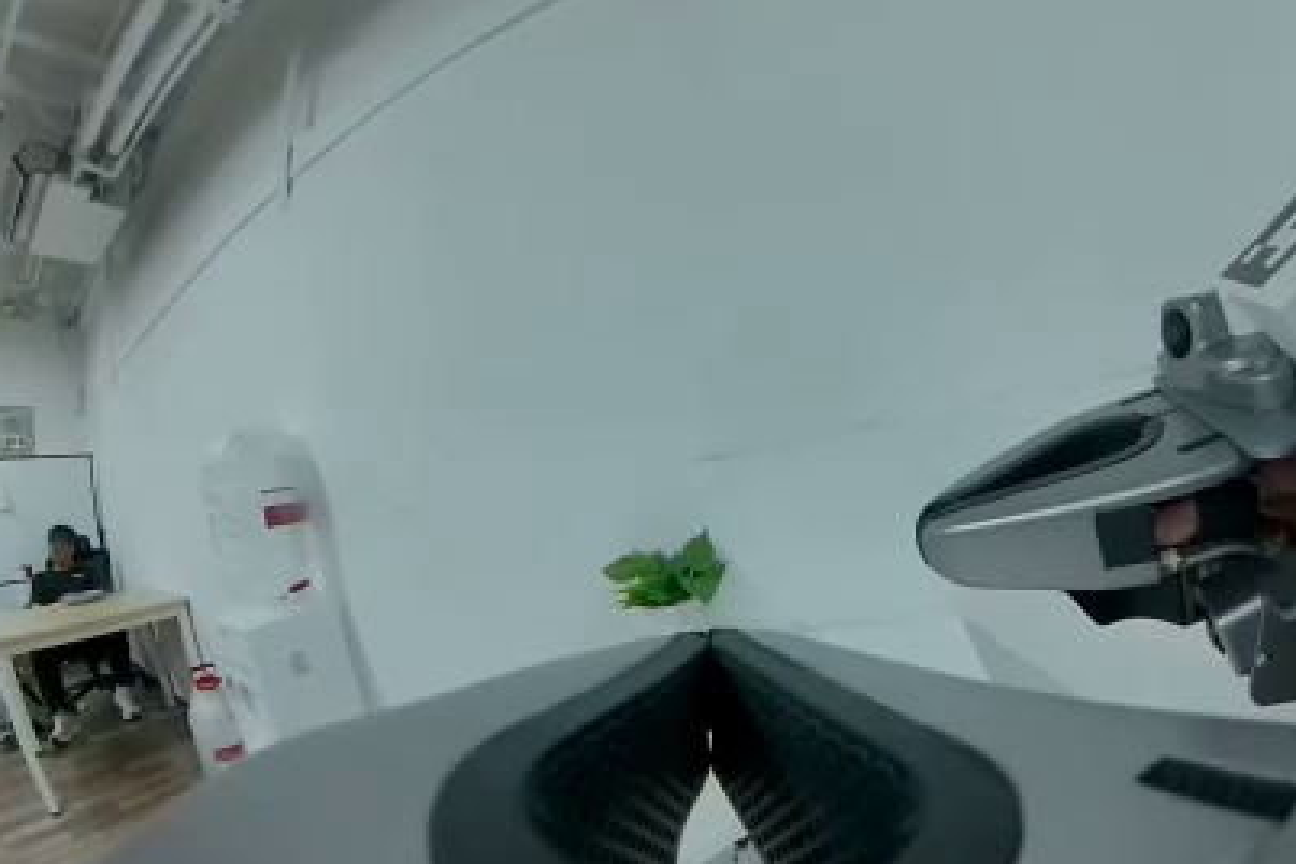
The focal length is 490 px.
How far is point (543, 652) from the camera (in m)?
0.861
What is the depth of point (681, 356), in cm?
78.1
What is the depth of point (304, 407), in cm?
109.0
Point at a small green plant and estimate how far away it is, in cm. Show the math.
Pixel: (646, 578)
Opposite edges: (617, 593), (722, 563)
Apparent span = √((722 − 617)² + (593 − 563)²) = 109 px
True span ≈ 16.9 cm
Depth = focal length × true span ÷ apparent span = 490 × 16.9 ÷ 109 = 76.0 cm
